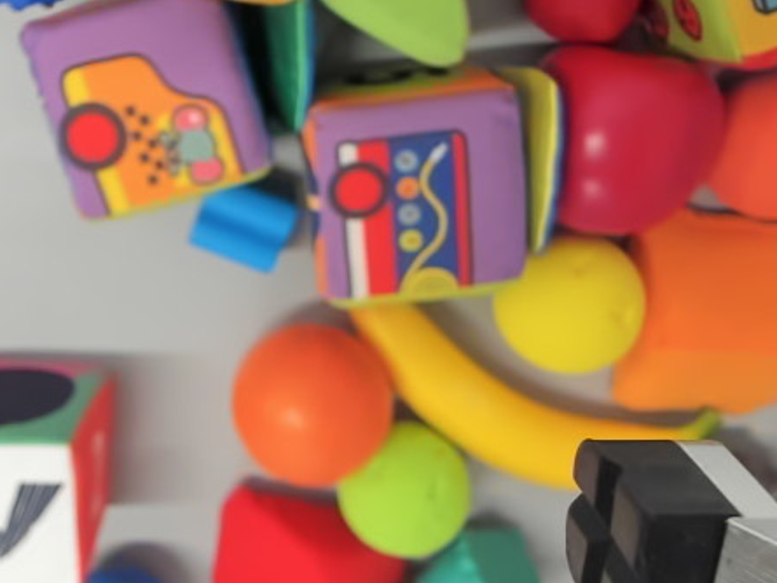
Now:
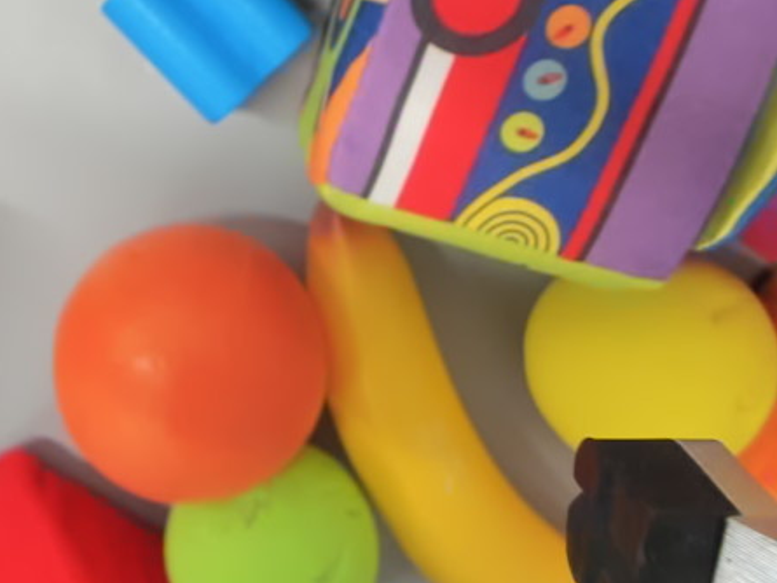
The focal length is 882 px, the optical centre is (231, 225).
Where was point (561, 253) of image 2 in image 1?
[460, 285]
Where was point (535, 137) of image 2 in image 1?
[417, 240]
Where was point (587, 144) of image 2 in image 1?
[446, 232]
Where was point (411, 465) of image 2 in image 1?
[458, 412]
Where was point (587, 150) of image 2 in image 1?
[447, 235]
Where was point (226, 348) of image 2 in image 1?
[320, 392]
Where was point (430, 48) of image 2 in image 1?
[348, 221]
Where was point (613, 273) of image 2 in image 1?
[492, 283]
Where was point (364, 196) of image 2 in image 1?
[350, 297]
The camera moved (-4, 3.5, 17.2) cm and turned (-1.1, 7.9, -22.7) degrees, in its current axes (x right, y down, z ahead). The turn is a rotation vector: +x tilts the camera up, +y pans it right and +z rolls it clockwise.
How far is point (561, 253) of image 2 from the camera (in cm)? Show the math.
Same point in image 1: (460, 285)
Lens distortion: small
Without the rotation = (460, 285) rotated by (1.1, -7.9, 22.7) degrees = (300, 325)
Disparity in x = 300 - 561 = -261 px
Pixels from centre = 300 - 231 = 69 px
Depth = (focal length × move right - pixels from centre × move ahead) / disparity = (882 × (-4) - 69 × 17.2) / (-261) = (-3528 - 1186.8) / (-261) = -4714.8 / (-261) = 18.1 cm
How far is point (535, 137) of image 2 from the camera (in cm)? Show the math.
Same point in image 1: (417, 240)
Lens distortion: small
Without the rotation = (417, 240) rotated by (1.1, -7.9, 22.7) degrees = (279, 269)
Disparity in x = 279 - 535 = -256 px
Pixels from centre = 279 - 231 = 48 px
Depth = (focal length × move right - pixels from centre × move ahead) / disparity = (882 × (-4) - 48 × 17.2) / (-256) = (-3528 - 825.6) / (-256) = -4353.6 / (-256) = 17.0 cm
